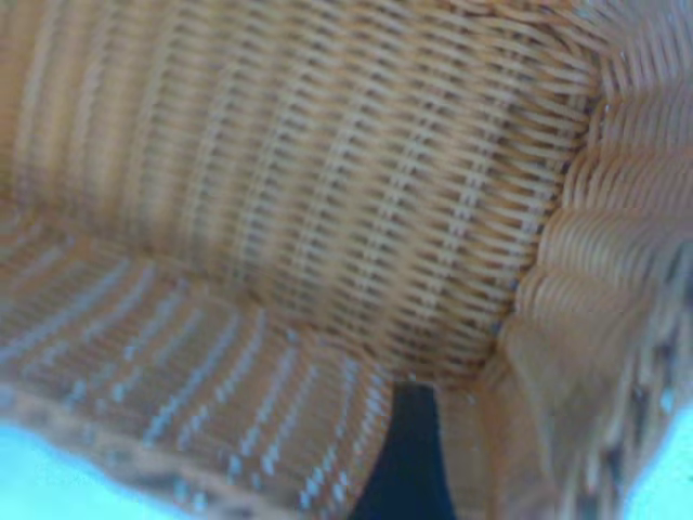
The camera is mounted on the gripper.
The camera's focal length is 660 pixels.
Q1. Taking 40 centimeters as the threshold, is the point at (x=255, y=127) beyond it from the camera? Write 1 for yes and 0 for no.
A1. 0

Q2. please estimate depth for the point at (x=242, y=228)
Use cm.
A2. 24.2 centimeters

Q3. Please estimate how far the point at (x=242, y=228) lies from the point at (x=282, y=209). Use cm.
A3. 1.7 centimeters

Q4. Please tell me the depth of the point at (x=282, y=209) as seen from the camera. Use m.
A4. 0.238 meters

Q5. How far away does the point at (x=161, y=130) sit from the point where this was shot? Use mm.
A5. 241 millimeters

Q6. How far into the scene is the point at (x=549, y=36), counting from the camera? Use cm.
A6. 21.1 centimeters

